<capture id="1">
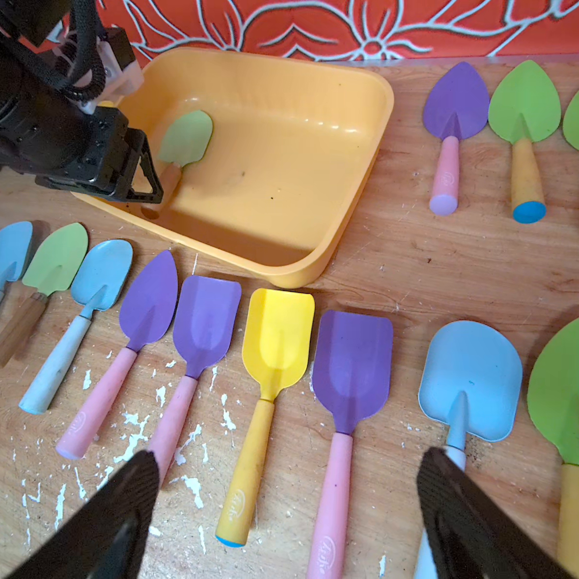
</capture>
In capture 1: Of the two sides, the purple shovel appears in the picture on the left.
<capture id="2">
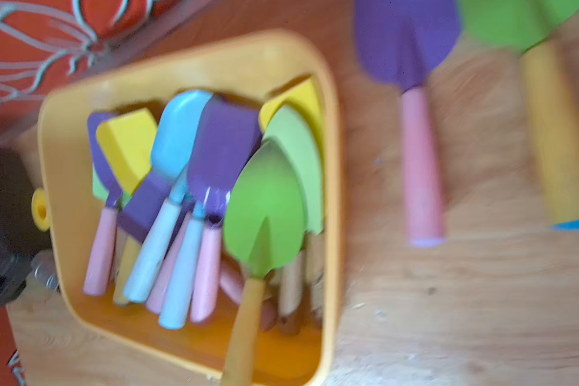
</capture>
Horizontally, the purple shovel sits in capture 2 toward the right.
